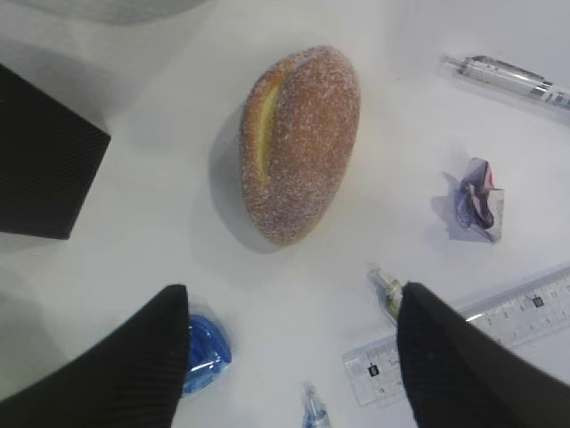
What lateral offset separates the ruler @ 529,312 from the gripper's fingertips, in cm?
Close to 13.3 centimeters to the right.
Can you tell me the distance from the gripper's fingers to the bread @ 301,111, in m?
The bread @ 301,111 is 0.120 meters away.
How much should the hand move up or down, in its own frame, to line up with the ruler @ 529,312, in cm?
It's 7.4 centimeters down.
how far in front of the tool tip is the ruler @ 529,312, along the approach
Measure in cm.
10.7 centimeters from the fingertips.
